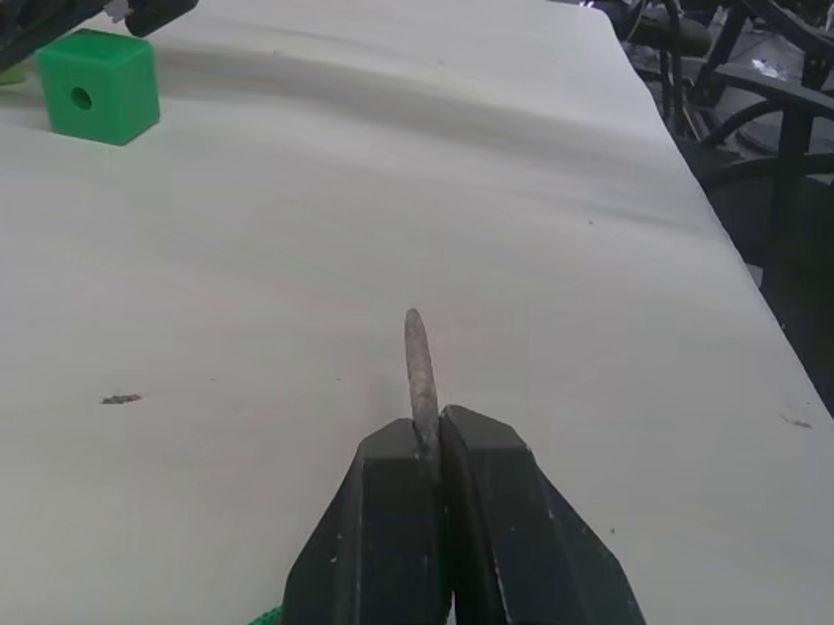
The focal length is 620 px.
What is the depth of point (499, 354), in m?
0.154
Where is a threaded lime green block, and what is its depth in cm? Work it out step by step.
Pixel: (98, 78)
Opposite edges: (44, 94), (155, 80)
Size in the image = √((155 - 44)² + (94 - 80)²) = 112 px
Real size ≈ 3.7 cm
Depth = focal length × real size / size in the image = 620 × 3.7 / 112 = 20.5 cm
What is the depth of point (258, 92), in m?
0.274
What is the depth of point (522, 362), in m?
0.153
